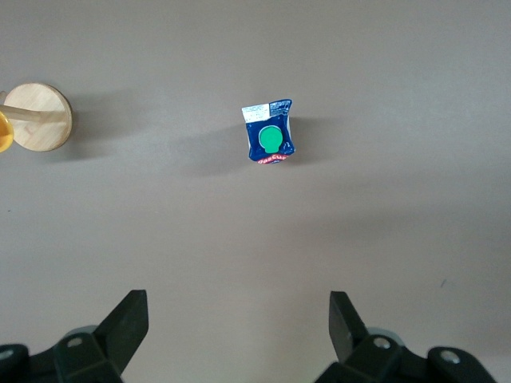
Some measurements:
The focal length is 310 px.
Prompt: If I wanted my jaws lined up with the green cap, how far would I slide sideways? (in inches)
Response: right 1.0 inches

Prompt: Estimate the distance from the camera to the green cap. (in inches)
Response: ~16.6 inches

Prompt: In the wrist image, what vertical offset does the green cap have from the end effector's pointing axis? (in inches)
Response: up 4.7 inches

